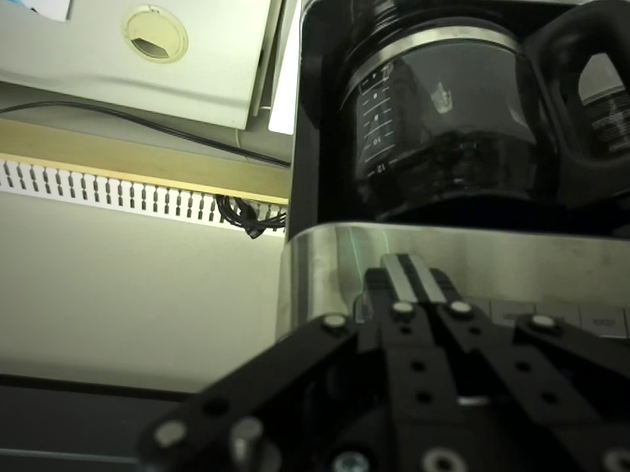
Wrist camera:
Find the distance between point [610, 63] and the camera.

The distance from the camera to point [610, 63] comes out to 11.7in.

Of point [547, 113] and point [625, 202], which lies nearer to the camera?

Point [547, 113] and point [625, 202] differ in depth, and the closer of them is point [625, 202].

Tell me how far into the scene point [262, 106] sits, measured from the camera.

In this image, the depth of point [262, 106] is roughly 25.0in.

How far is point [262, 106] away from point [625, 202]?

The distance of point [262, 106] from point [625, 202] is about 18.9in.

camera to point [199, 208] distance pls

The distance from the camera to point [199, 208] comes out to 22.4in.

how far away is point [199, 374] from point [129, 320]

Between point [129, 320] and point [199, 374], the distance is 3.8in.

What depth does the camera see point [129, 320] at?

The camera is separated from point [129, 320] by 20.6in.

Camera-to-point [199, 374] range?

Measured from the camera, point [199, 374] is 20.2in away.

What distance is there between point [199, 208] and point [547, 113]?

The estimated distance from point [547, 113] to point [199, 208] is 15.6in.

